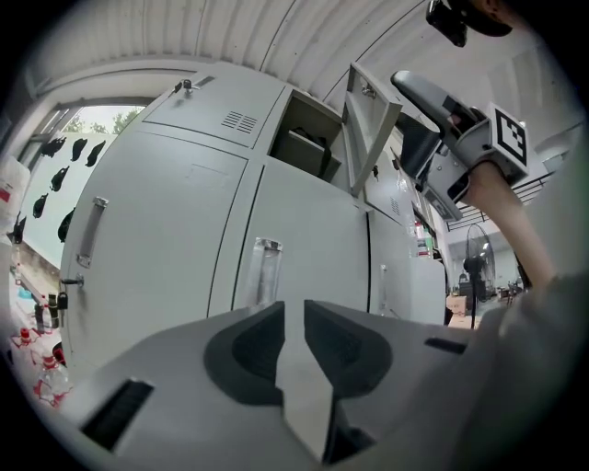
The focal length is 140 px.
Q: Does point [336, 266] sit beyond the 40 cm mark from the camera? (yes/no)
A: no
